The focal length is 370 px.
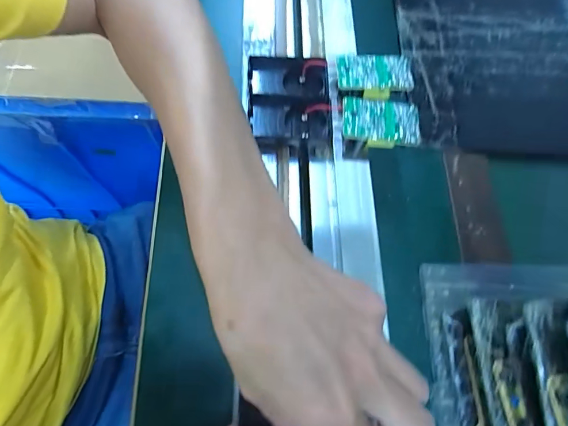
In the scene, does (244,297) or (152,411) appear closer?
(244,297)

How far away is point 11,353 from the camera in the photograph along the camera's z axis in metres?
0.34

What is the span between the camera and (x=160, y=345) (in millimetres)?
332

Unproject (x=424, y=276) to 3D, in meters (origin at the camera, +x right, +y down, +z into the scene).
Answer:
(0.129, 0.058, 0.340)

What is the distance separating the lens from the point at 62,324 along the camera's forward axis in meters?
0.39

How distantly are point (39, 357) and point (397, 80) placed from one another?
42.2 cm

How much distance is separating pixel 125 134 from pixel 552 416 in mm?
499

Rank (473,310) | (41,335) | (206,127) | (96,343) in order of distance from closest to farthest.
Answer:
(206,127)
(473,310)
(41,335)
(96,343)

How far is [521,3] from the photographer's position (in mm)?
469

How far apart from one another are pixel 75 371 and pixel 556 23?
701 mm

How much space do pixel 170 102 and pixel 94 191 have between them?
0.48 metres

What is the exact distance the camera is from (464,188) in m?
0.38

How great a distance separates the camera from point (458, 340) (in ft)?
1.02

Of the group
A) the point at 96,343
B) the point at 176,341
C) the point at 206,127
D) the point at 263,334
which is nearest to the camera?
the point at 263,334

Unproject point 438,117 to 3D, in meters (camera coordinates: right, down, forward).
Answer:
(0.169, -0.105, 0.408)

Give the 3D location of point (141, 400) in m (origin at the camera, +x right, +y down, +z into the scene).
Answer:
(-0.118, 0.155, 0.309)

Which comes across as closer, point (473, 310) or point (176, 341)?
point (473, 310)

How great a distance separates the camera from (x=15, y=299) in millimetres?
357

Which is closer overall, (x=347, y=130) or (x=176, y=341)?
(x=347, y=130)

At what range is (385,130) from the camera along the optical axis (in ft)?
0.99

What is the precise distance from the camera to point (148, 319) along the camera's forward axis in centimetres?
33.7

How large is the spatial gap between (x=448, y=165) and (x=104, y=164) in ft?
1.55

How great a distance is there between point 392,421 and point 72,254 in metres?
0.41
